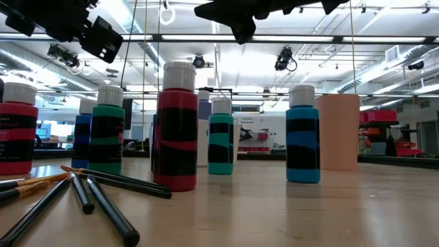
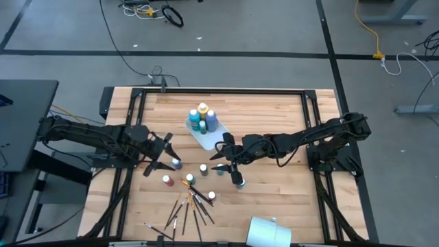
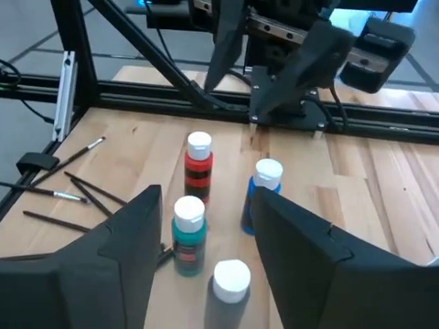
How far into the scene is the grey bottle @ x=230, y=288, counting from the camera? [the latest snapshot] 21.1 cm
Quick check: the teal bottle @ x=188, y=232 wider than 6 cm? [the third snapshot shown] Nope
